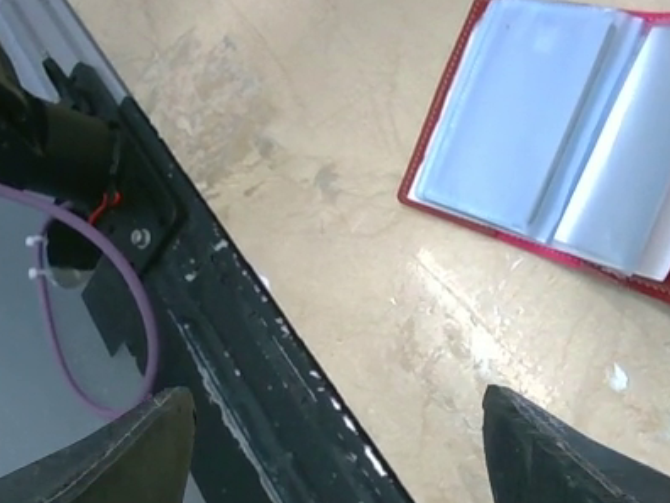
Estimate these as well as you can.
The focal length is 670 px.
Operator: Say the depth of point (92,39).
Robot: 21.9 in
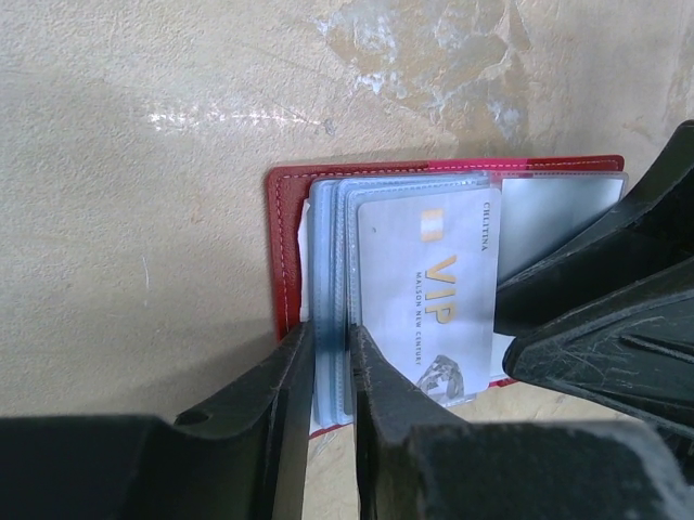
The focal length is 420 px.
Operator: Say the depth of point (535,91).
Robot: 7.3 in
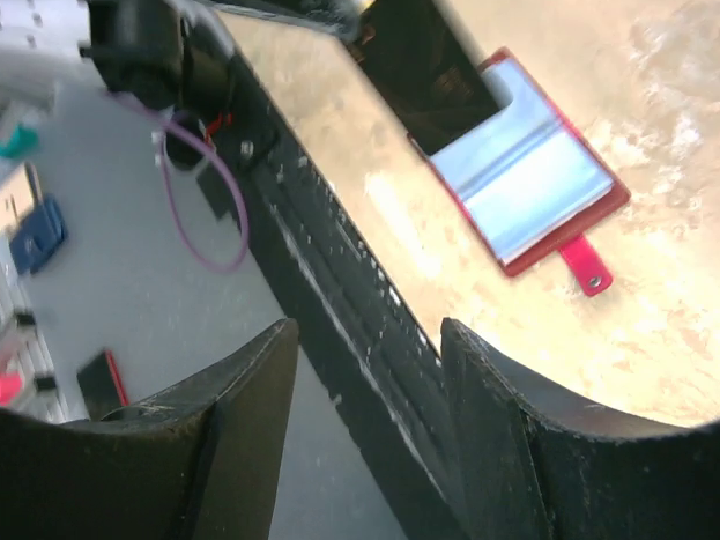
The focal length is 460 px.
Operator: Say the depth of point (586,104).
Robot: 13.1 in
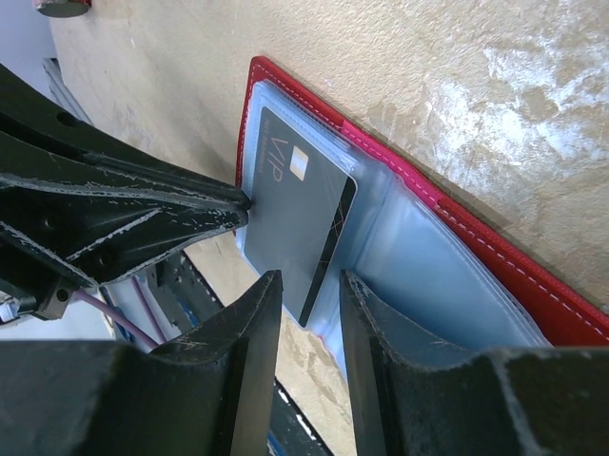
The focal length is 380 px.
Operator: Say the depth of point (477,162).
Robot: 3.9 in
